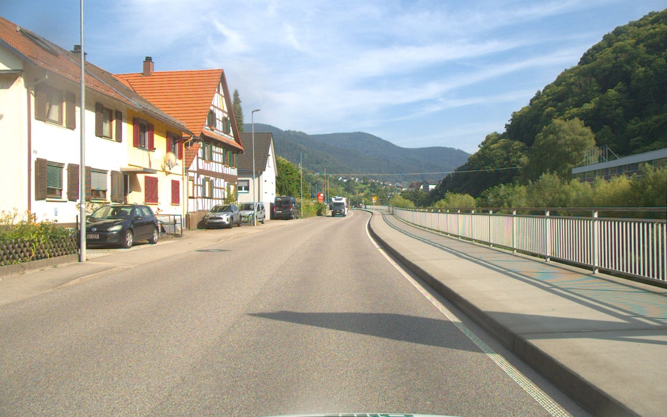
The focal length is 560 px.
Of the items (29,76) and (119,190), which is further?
(119,190)

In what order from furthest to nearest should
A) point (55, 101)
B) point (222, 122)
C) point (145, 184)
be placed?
1. point (222, 122)
2. point (145, 184)
3. point (55, 101)

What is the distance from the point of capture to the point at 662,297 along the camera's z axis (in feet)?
25.8

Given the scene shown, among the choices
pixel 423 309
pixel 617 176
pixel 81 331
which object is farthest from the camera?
pixel 617 176

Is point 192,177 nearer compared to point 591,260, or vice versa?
point 591,260

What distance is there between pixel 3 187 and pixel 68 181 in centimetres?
270

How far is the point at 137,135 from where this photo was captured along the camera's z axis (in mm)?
26712

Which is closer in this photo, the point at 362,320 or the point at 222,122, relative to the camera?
the point at 362,320

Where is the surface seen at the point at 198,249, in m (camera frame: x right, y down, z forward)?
(-5.14, 1.54, 20.49)

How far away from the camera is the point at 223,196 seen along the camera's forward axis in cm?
4329

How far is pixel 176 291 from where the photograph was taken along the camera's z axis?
10403mm

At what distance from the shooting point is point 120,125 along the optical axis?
2502 centimetres

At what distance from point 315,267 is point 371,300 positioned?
5292 millimetres

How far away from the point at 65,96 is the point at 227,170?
2375 centimetres

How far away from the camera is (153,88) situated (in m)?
41.9

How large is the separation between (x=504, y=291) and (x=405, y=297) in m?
1.67

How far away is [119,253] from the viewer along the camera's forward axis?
17.6 m

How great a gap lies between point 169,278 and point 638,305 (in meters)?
9.01

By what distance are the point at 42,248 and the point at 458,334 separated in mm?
10090

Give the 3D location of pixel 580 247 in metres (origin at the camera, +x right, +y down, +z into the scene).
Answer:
(4.92, 0.82, 11.43)

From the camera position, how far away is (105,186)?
24041 mm

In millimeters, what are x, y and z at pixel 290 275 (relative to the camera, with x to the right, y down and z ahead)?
(-1103, 1543, 12883)

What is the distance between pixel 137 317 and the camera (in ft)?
26.2
